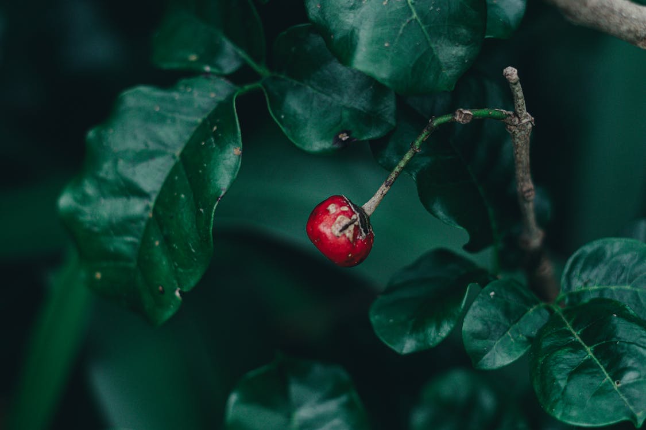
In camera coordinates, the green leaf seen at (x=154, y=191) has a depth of 21.0 cm.
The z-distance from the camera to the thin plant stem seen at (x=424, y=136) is 18.5 cm.
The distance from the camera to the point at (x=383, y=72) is 17.9 cm.
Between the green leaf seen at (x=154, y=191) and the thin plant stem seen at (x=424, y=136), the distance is 6.6 cm.
